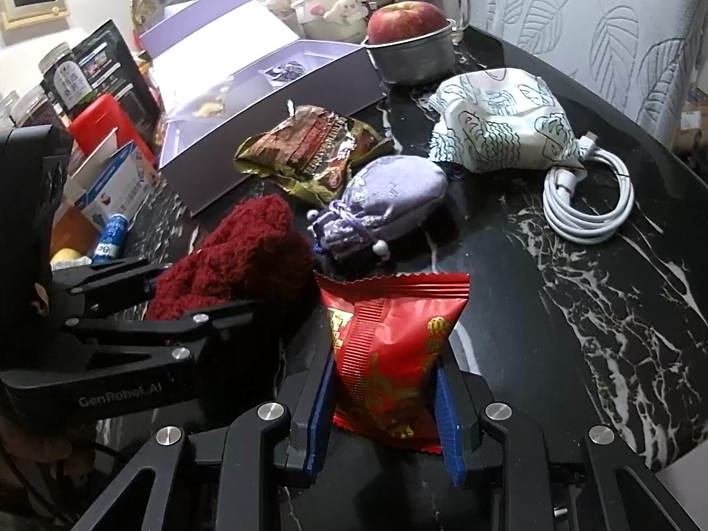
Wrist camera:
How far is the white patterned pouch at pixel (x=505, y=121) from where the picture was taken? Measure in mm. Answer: 177 millimetres
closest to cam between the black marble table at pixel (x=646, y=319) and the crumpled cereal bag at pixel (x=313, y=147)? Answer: The black marble table
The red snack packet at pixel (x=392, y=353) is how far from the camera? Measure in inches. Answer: 3.9 inches
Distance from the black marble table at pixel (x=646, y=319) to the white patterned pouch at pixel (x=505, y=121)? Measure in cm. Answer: 12.7 centimetres
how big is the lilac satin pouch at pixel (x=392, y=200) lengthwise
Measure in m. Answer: 0.078 metres
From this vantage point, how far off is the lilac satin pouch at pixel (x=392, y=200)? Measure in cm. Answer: 16.9 centimetres
